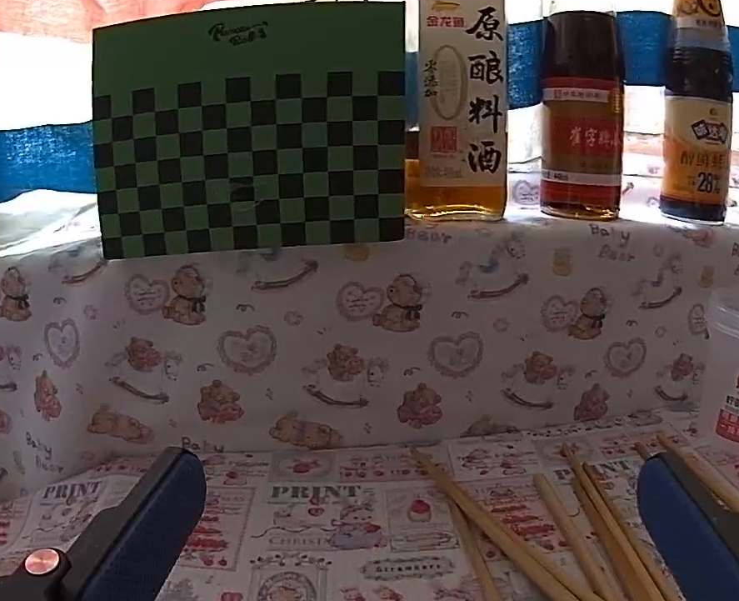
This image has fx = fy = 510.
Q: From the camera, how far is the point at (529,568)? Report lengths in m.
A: Approximately 0.212 metres.
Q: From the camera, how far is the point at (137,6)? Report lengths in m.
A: I'd estimate 0.286 metres.
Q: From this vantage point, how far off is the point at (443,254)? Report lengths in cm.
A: I'd estimate 30.7 centimetres.
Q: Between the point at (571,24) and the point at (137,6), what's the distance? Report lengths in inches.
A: Around 12.1 inches.
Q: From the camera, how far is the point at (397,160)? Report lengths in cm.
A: Approximately 26.6 centimetres.
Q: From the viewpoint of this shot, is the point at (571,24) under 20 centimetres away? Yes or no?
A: no
